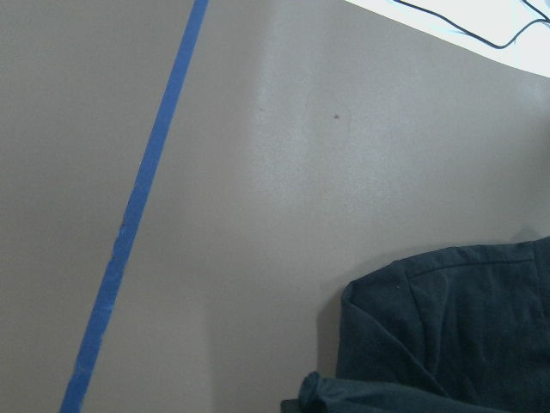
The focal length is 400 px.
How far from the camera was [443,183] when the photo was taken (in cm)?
31.8

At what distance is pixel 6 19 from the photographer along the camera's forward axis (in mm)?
256

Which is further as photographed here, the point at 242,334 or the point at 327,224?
the point at 327,224

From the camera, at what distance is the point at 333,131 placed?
0.303 metres

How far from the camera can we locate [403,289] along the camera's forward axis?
0.890ft

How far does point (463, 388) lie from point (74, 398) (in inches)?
9.40

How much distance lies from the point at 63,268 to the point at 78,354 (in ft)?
0.157

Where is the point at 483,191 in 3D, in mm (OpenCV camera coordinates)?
(170, -14, 327)

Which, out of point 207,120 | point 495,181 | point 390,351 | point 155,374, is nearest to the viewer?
point 155,374

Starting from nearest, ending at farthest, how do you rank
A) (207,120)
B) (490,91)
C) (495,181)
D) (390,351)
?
(390,351)
(207,120)
(495,181)
(490,91)

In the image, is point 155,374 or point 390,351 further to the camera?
point 390,351

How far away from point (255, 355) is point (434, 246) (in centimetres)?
15.5

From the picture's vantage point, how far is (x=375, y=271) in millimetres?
273

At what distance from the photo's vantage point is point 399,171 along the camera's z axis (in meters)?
0.309

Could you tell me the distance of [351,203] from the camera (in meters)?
0.289

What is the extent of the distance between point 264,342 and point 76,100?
7.60 inches

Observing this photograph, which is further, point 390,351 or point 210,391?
point 390,351

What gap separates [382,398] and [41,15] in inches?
12.32

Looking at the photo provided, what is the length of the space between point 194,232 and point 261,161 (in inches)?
2.72

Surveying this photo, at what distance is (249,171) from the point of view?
0.274 m

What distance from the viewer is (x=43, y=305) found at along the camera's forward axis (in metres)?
0.217

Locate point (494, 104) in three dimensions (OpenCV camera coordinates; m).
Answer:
(0.198, -0.094, 0.361)

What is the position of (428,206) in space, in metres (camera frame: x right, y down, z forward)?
(0.118, -0.002, 0.308)
